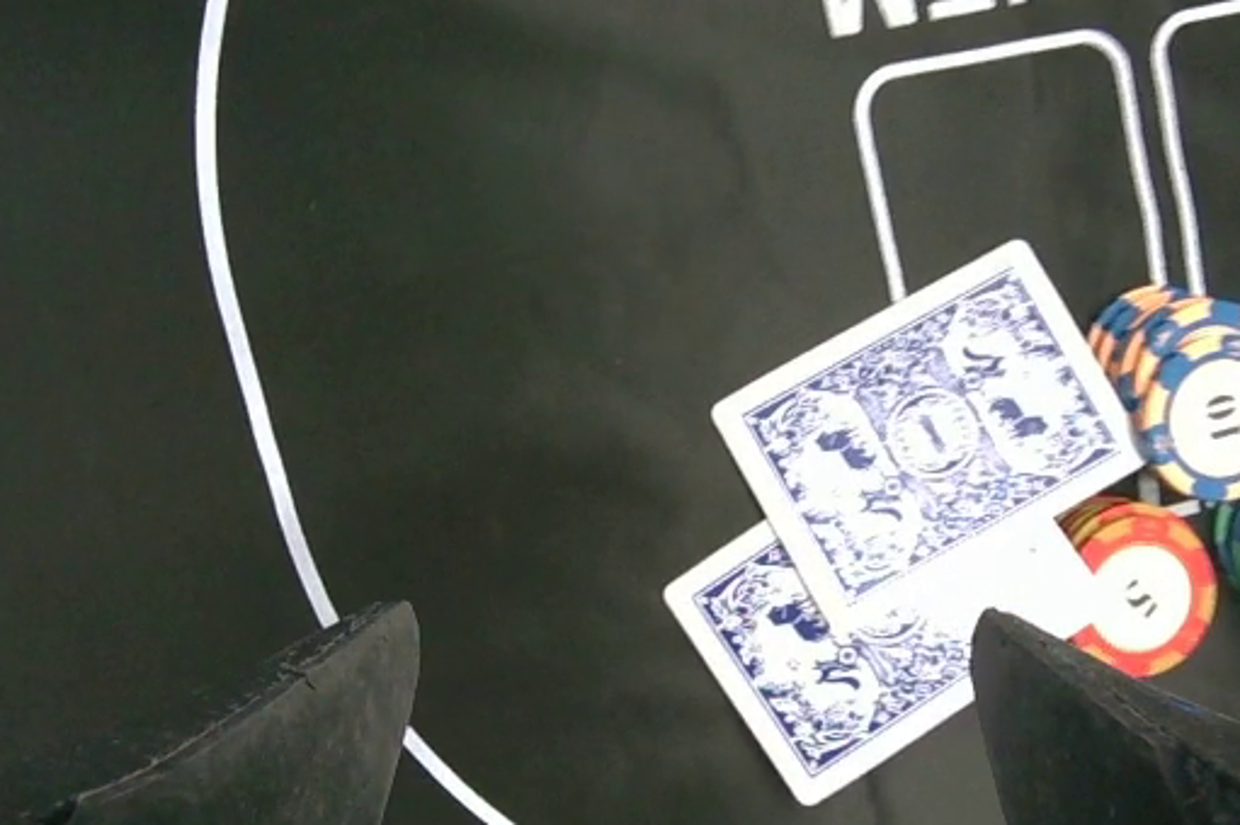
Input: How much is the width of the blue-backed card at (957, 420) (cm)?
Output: 6.3 cm
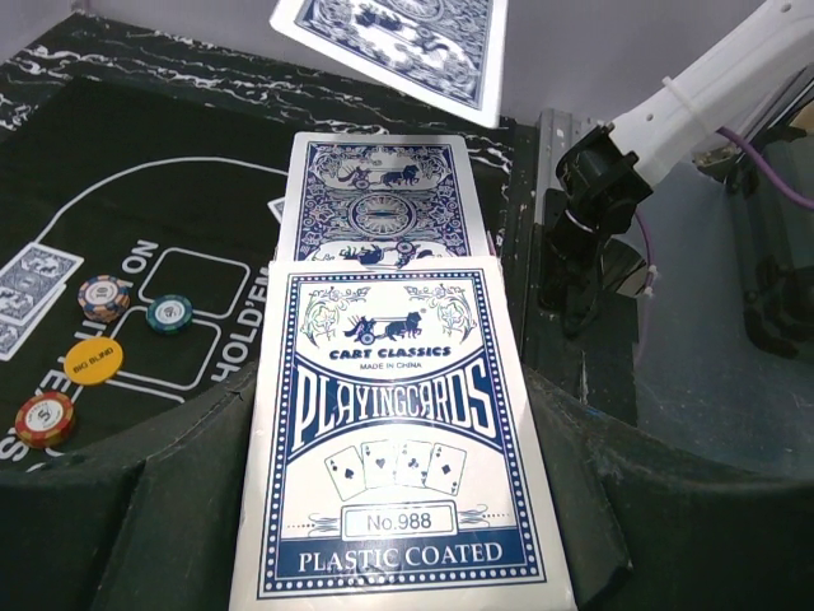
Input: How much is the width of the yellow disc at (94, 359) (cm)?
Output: 4.9 cm
